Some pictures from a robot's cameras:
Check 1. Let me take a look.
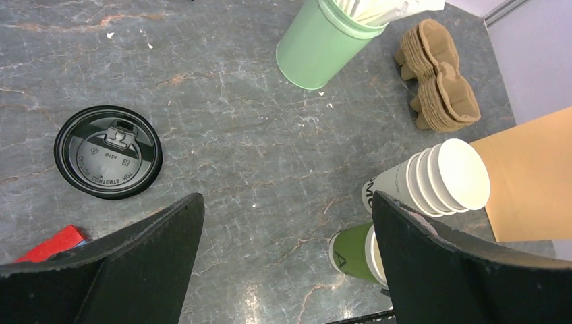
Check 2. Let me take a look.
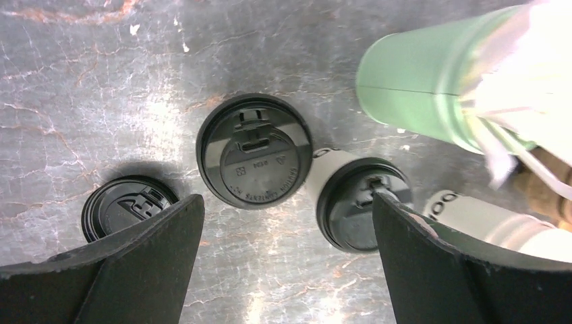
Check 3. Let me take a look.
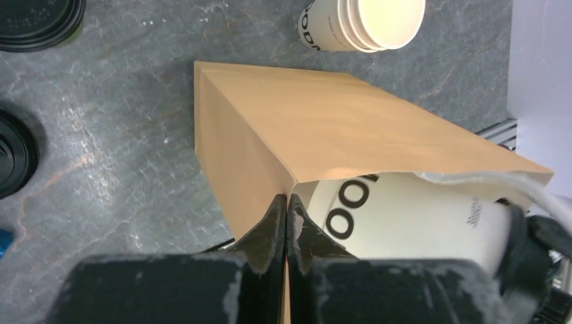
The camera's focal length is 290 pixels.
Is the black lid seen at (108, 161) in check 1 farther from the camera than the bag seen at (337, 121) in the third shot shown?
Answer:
yes
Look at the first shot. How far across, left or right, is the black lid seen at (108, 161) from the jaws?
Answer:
left by 18.6 cm
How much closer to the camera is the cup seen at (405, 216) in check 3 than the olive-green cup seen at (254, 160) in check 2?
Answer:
4.4 cm
